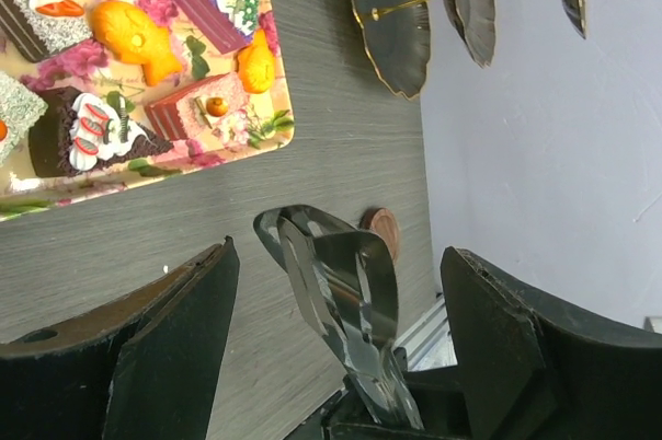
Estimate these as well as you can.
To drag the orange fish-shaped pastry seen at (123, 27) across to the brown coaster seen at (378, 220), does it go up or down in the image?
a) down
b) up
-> a
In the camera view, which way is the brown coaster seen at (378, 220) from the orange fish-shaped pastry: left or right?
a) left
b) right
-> b
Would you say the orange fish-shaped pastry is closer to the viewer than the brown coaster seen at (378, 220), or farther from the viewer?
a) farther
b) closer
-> b
